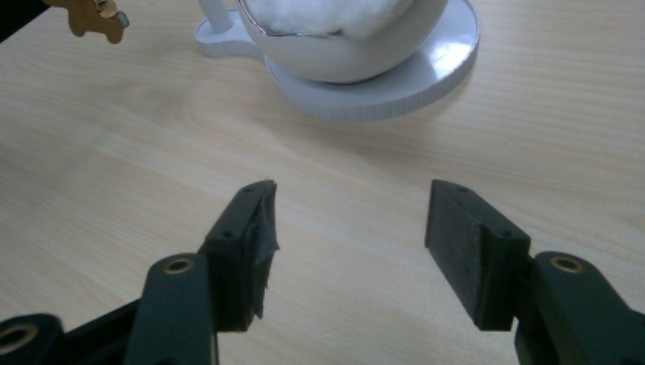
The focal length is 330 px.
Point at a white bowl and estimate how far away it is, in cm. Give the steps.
Pixel: (341, 60)
Edge pixels: (254, 41), (423, 41)
Span in the image = 423 - 254 = 169 px
Real span ≈ 10.2 cm
Distance = focal length * real span / span in the image = 330 * 10.2 / 169 = 19.9 cm
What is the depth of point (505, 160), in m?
0.192
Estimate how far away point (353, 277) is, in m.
0.173
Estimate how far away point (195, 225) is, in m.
0.213
